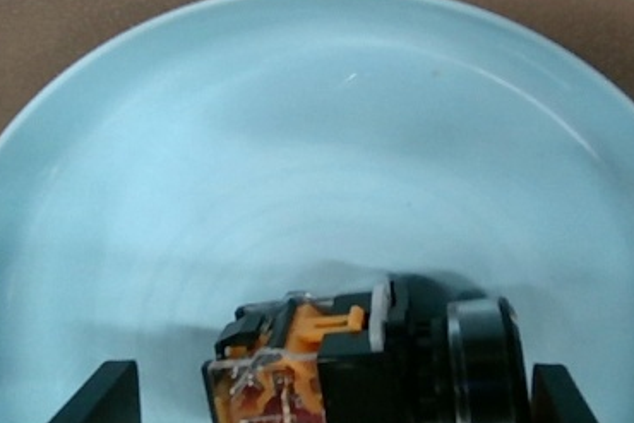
1. how much do we shift the wrist sideways to center the fingers on the orange switch at <364, 393>
I need it in cm.
0.8 cm right
2. How far away does the orange switch at <364, 393> sit from the point where this was shot (cm)?
13.7 cm
3. Vertically, in the tool's frame, how far is it from the tool tip's line to the blue plate at <338, 74> (cm)?
8.0 cm up
